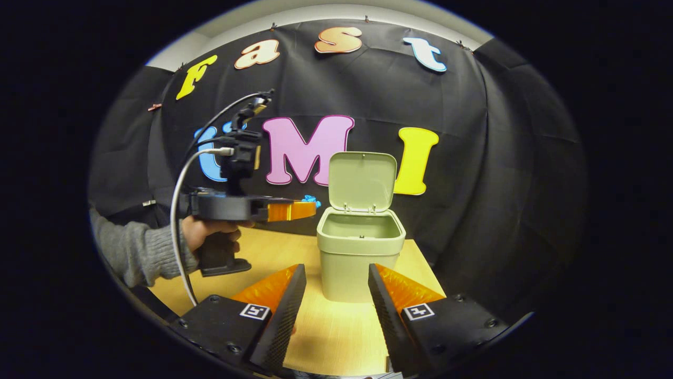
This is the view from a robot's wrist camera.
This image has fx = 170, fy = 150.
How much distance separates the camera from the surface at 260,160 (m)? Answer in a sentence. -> The surface at 260,160 sits 0.618 metres from the camera.
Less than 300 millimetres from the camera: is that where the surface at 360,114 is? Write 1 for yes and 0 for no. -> 0
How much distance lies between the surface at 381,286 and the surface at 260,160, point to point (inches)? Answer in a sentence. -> Going straight from the surface at 381,286 to the surface at 260,160 covers 25.6 inches.
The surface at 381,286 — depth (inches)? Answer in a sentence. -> The depth of the surface at 381,286 is 4.0 inches.
